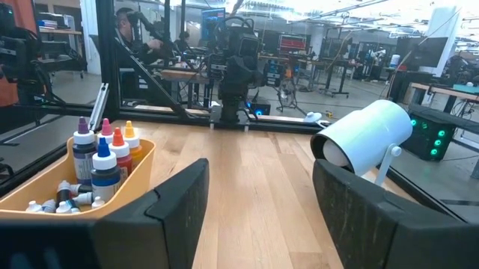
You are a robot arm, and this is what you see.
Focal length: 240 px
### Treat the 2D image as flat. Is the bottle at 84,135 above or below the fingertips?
above

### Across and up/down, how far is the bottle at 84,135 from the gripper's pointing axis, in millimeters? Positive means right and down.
[-244, 73]

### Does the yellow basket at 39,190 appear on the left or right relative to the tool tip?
left

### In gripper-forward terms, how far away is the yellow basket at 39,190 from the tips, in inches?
7.1

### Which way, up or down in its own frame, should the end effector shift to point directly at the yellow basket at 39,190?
down

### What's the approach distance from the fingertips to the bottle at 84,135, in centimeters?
24.0

